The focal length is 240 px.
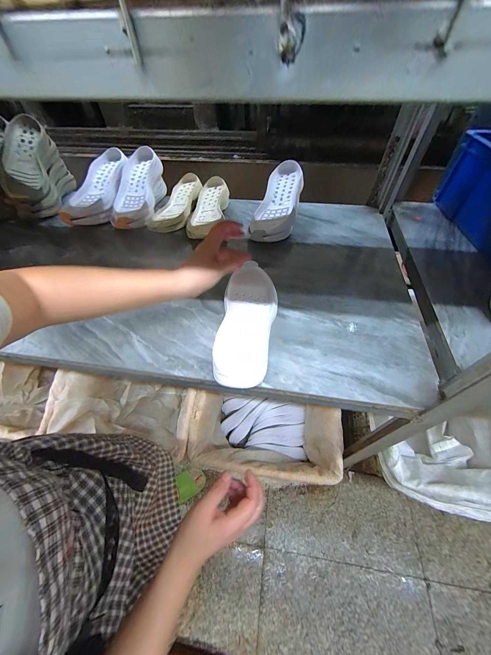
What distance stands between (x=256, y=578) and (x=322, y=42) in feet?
4.51

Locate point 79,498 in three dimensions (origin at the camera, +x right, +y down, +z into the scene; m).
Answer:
(-0.263, 0.271, 0.384)

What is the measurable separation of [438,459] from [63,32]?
1.26 meters

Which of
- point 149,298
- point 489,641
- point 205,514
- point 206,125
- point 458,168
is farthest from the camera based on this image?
point 206,125

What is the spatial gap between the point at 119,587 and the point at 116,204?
885 mm

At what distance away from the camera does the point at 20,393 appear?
1.07 metres

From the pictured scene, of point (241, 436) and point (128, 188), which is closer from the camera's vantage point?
point (128, 188)

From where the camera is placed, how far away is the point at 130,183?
2.408 feet

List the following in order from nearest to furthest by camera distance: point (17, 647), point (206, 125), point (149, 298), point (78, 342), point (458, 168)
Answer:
point (17, 647) → point (149, 298) → point (78, 342) → point (458, 168) → point (206, 125)

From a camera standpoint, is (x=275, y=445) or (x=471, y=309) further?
(x=275, y=445)

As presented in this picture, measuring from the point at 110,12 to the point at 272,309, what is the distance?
0.41 meters

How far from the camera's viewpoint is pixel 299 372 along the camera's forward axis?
16.44 inches

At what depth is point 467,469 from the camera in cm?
81.8

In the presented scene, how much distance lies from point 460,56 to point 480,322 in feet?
1.75

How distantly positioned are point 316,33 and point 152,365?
432 millimetres

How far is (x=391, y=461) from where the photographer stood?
0.71 meters

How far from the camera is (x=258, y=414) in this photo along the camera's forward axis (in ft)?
3.45

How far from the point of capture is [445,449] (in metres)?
0.89

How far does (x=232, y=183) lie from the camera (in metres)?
1.43

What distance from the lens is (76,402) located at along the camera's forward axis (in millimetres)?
860

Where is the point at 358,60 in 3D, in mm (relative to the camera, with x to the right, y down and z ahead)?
(49, -115, 105)

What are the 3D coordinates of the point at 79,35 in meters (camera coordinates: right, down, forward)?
(-0.076, -0.134, 0.111)

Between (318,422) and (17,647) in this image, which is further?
(318,422)
